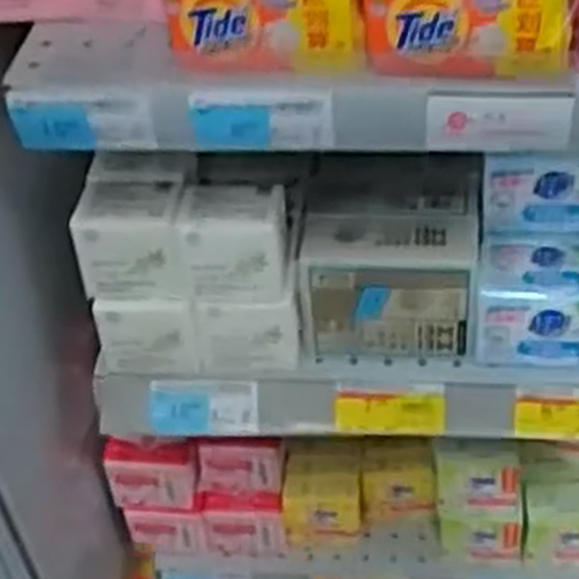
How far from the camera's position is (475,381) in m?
0.77

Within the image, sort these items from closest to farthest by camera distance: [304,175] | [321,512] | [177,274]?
[177,274] → [304,175] → [321,512]

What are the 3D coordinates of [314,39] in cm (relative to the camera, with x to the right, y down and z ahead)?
(1.4, -13.5, 58.6)

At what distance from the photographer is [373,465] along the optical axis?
946 millimetres

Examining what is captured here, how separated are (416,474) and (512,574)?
0.395 ft

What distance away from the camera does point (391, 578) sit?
0.94 metres

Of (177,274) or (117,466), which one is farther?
(117,466)

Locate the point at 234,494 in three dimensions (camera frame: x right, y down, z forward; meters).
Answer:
(-0.047, 0.178, 0.927)

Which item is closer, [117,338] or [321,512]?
[117,338]

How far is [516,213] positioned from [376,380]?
157mm

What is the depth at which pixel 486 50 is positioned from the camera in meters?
0.57

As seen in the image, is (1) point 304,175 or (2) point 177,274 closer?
(2) point 177,274

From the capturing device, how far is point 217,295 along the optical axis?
2.415 feet

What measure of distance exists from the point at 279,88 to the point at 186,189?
15.4cm

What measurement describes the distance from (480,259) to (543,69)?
0.20 meters

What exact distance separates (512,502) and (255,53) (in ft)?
1.53

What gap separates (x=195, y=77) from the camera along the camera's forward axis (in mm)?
606

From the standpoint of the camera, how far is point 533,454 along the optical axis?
0.91 m

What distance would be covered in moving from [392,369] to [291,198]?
156mm

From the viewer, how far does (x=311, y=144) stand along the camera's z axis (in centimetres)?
61.5

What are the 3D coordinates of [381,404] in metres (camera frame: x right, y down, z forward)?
(0.067, 0.084, 0.775)

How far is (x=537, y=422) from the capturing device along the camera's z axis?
760mm

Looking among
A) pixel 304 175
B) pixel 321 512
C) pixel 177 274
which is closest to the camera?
pixel 177 274
